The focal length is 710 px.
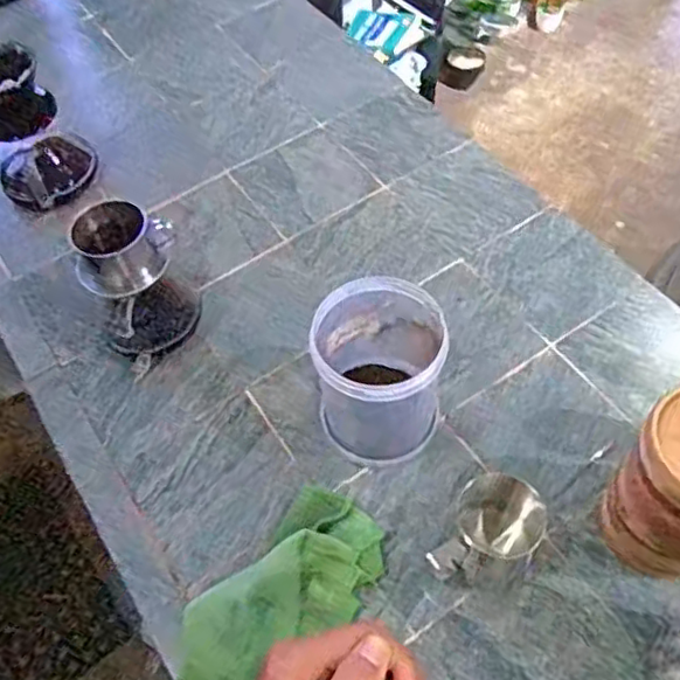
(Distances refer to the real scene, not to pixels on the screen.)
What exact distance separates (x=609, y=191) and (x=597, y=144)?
0.251 m

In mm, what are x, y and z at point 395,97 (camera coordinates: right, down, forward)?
(81, -352, 1032)

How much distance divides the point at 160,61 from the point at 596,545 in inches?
36.69

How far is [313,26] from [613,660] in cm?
96.8

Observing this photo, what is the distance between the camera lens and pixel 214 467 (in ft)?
2.361

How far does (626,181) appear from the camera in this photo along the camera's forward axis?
234.7cm

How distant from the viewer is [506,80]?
8.912ft

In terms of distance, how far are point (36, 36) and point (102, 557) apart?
89.8 centimetres

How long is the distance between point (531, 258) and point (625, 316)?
127 millimetres

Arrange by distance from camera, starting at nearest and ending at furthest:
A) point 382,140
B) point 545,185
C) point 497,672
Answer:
point 497,672
point 382,140
point 545,185

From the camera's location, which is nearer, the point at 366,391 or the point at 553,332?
the point at 366,391

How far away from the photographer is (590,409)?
72.6cm

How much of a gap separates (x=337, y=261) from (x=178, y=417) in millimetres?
269

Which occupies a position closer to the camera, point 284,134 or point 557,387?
point 557,387

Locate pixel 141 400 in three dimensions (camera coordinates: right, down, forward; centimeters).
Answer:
(-21.1, 6.4, 75.8)

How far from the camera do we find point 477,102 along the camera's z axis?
265.6 cm

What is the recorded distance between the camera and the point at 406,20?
2.134 m

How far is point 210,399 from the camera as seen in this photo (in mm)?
762

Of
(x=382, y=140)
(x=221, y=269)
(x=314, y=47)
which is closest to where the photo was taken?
(x=221, y=269)

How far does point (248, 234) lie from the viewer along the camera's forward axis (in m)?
0.890

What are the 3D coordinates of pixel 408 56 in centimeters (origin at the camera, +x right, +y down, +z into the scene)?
(21.5, -89.2, 223.4)

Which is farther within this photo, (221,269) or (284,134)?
(284,134)

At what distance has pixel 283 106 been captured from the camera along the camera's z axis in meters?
1.022
